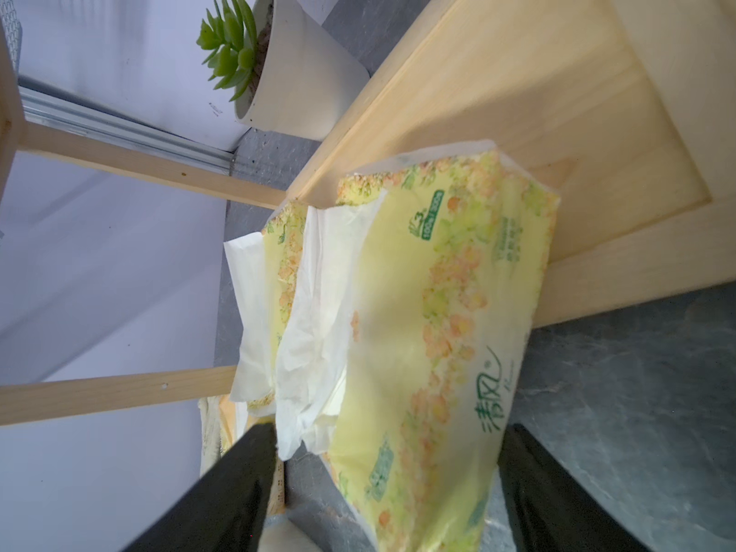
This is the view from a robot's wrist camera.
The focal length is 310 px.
(1) How much distance separates the camera from the spot at pixel (178, 69)?
Solution: The spot at pixel (178, 69) has a depth from the camera of 0.461 metres.
(2) How far do you reckon the spot at pixel (175, 488) is from the spot at pixel (648, 359)?
Solution: The segment joining the spot at pixel (175, 488) and the spot at pixel (648, 359) has a length of 0.721 metres.
(3) How far from the camera would you say the spot at pixel (175, 488) is?
Solution: The spot at pixel (175, 488) sits 0.576 metres from the camera.
(4) which one closer to camera, the spot at pixel (562, 37) or the spot at pixel (160, 431)?
Solution: Between the spot at pixel (562, 37) and the spot at pixel (160, 431), the lens is nearest to the spot at pixel (562, 37).
